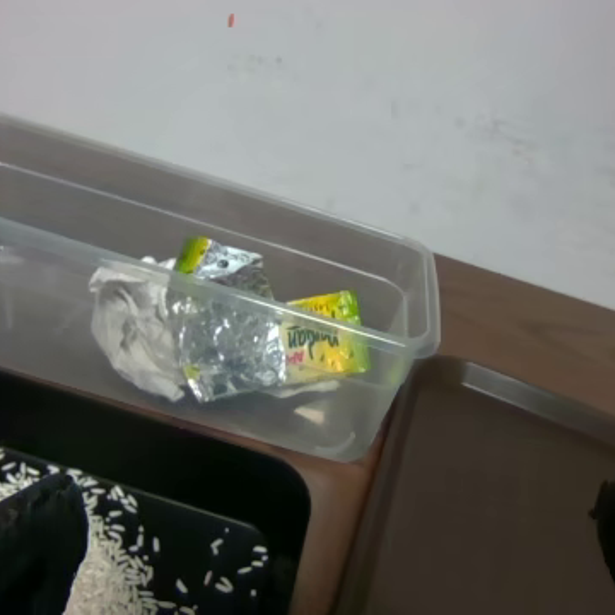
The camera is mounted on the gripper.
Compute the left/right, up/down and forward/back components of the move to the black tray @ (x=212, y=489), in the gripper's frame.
Left by 6.3 centimetres, then down by 12.6 centimetres, then forward by 13.4 centimetres.
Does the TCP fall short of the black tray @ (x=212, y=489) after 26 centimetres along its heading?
No.
